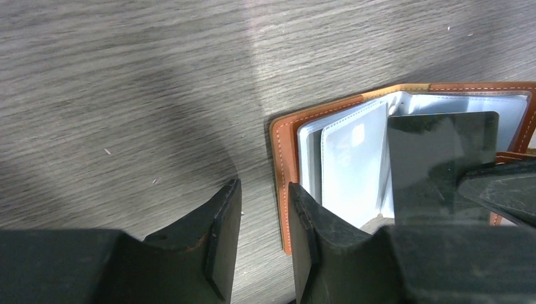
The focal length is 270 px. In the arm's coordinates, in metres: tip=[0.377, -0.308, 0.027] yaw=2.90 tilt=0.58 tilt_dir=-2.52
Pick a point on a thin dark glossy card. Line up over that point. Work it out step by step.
Thin dark glossy card: at (442, 144)
Spot straight below the gripper: (257, 180)
Offset right in the image ≈ 0.104 m
Offset up in the image ≈ 0.017 m
Image right, in the arm's axes = (cos(yaw), sin(yaw)) = (cos(2.90), sin(2.90)) = (-0.971, 0.239)
Image up, in the arm's axes = (-sin(yaw), cos(yaw)) = (-0.239, -0.971)
Move = offset right × image right + offset up × image up = 0.104 × (-0.971, 0.239) + 0.017 × (-0.239, -0.971) = (-0.105, 0.008) m
New position = tip + move = (0.377, -0.308) + (-0.105, 0.008) = (0.272, -0.300) m
Length of the move = √((-0.105)² + 0.008²) = 0.105 m
Lined up to begin with (within 0.02 m)? 0.105 ≥ 0.02, so no
